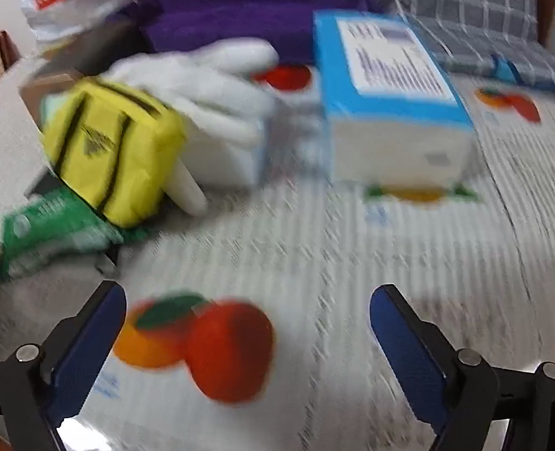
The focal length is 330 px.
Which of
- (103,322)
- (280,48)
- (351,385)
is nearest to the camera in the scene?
(103,322)

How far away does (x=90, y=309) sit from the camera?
0.081 meters

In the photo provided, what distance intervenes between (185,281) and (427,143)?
0.154 m

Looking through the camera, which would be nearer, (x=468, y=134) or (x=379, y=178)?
(x=468, y=134)

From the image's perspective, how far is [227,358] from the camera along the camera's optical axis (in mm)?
150

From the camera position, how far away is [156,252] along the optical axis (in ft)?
0.607

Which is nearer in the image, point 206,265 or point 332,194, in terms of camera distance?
point 206,265

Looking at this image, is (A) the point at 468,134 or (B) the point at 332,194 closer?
(A) the point at 468,134

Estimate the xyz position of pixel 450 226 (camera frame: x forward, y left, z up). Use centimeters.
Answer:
(18.6, -10.7, -0.3)

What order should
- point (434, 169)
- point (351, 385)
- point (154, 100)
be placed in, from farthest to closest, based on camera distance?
point (434, 169) → point (154, 100) → point (351, 385)

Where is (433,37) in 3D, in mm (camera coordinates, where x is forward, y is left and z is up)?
(296, -179, 200)

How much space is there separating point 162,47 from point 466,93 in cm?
31.0

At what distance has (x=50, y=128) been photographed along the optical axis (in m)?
0.181

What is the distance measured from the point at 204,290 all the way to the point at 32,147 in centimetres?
24.1

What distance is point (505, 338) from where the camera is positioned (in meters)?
0.142

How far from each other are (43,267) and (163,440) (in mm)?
135

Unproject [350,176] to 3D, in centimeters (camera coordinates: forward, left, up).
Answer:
(19.9, -4.5, 2.9)

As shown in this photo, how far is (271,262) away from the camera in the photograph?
0.179m

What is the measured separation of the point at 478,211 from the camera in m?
0.191

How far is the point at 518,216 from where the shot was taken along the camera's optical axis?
186 mm

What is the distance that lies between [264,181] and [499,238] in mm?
160

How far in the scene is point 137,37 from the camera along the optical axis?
0.275 m

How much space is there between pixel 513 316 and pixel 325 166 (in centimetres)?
15.5
